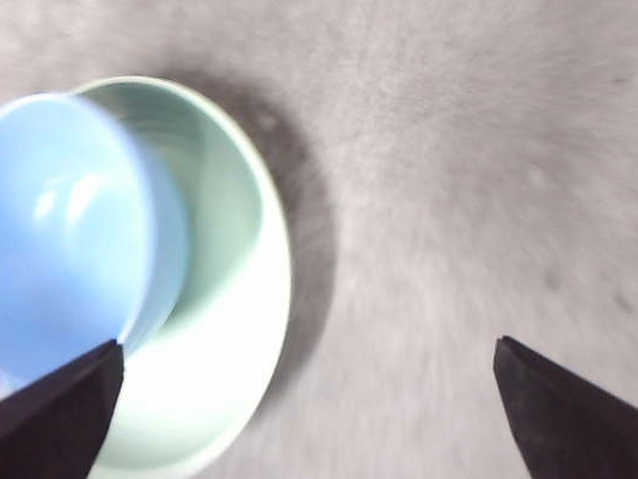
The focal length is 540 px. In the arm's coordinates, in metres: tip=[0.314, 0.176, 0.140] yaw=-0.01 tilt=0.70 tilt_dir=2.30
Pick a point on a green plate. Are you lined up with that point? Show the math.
Green plate: at (195, 386)
Where the gripper would land if lowered straight down: (443, 329)
Offset right in the picture ~ -0.119 m
Offset up in the picture ~ -0.032 m
Picture right, in the arm's axes = (cos(yaw), sin(yaw)) = (cos(-0.01), sin(-0.01)) = (1.000, -0.010)
Picture up, in the arm's axes = (-sin(yaw), cos(yaw)) = (0.010, 1.000)
Move = offset right * picture right + offset up * picture up = -0.119 * (1.000, -0.010) + (-0.032) * (0.010, 1.000) = (-0.119, -0.031) m
Goal = tip + move = (0.314, 0.176) + (-0.119, -0.031) = (0.195, 0.145) m
Length of the move = sqrt((-0.119)**2 + (-0.031)**2) = 0.123 m
Lined up (within 0.02 m)? 0.123 >= 0.02, so no
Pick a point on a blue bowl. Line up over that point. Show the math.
Blue bowl: at (65, 227)
Where the gripper would land if lowered straight down: (443, 329)
Offset right in the picture ~ -0.195 m
Offset up in the picture ~ 0.047 m
Picture right, in the arm's axes = (cos(yaw), sin(yaw)) = (cos(-0.01), sin(-0.01)) = (1.000, -0.010)
Picture up, in the arm's axes = (-sin(yaw), cos(yaw)) = (0.010, 1.000)
Move = offset right * picture right + offset up * picture up = -0.195 * (1.000, -0.010) + 0.047 * (0.010, 1.000) = (-0.195, 0.049) m
Goal = tip + move = (0.314, 0.176) + (-0.195, 0.049) = (0.119, 0.225) m
Length of the move = sqrt((-0.195)**2 + 0.049**2) = 0.201 m
Lined up before moving (within 0.02 m)? 0.201 >= 0.02, so no
